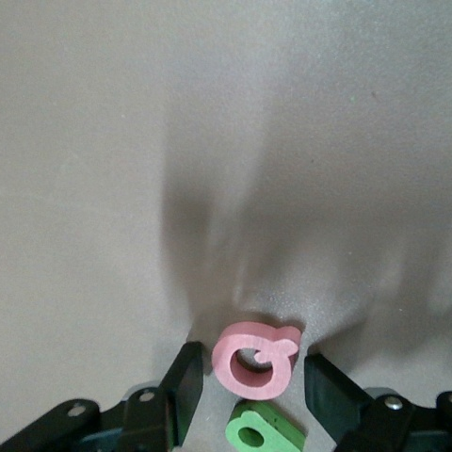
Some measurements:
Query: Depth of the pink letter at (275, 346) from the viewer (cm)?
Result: 13.3 centimetres
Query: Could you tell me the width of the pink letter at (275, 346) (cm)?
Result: 3.2 centimetres
